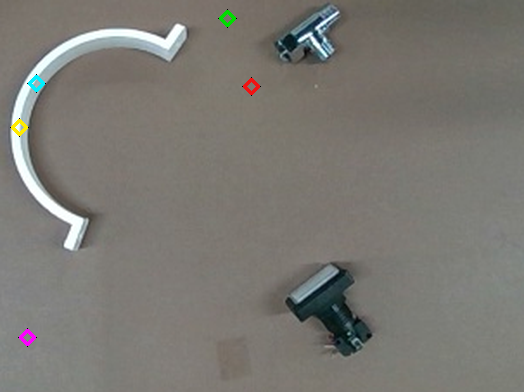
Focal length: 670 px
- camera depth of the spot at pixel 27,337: 514 millimetres
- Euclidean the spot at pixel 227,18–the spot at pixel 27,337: 296 millimetres
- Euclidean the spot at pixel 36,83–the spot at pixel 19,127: 36 millimetres
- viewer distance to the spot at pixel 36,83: 514 millimetres
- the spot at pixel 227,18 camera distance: 541 millimetres
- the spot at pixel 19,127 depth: 512 millimetres
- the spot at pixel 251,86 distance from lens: 539 millimetres
